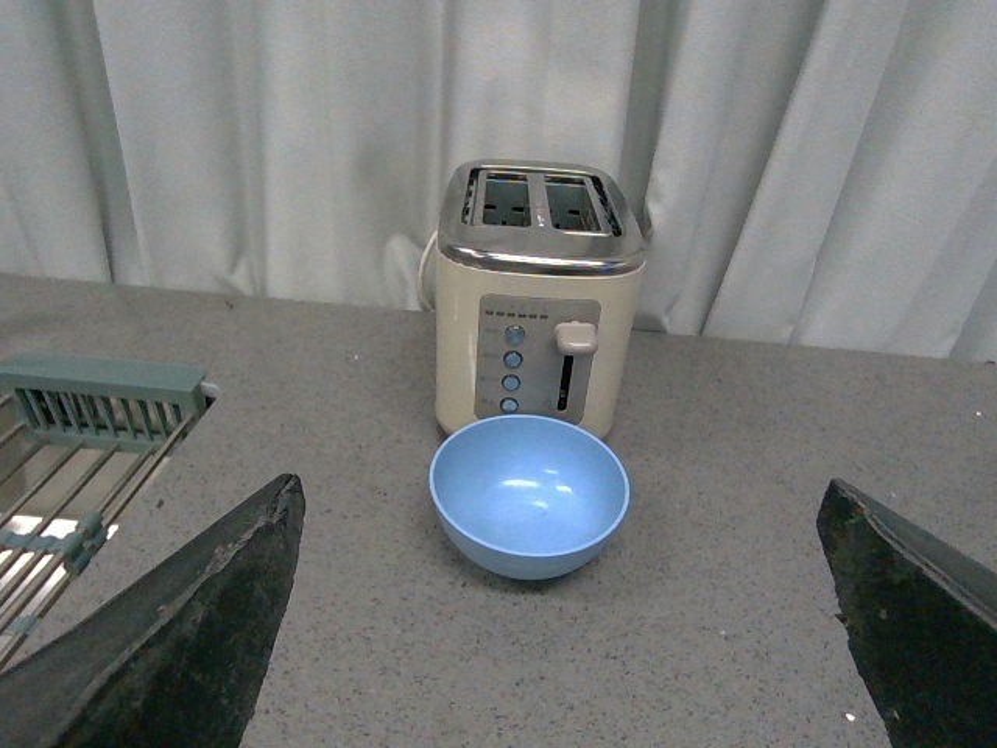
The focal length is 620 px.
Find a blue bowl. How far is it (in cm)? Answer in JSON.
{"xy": [531, 494], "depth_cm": 47.7}
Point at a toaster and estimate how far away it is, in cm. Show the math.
Position in the image: (558, 245)
Endpoints: (437, 294), (636, 300)
Size in pixels = sqrt((636 - 437)^2 + (300 - 294)^2) = 199 px
Real size ≈ 14.3 cm
Depth = focal length * real size / size in pixels = 620 * 14.3 / 199 = 44.6 cm
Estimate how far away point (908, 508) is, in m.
0.500
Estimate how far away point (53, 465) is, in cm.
56.9
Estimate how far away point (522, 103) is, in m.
0.613
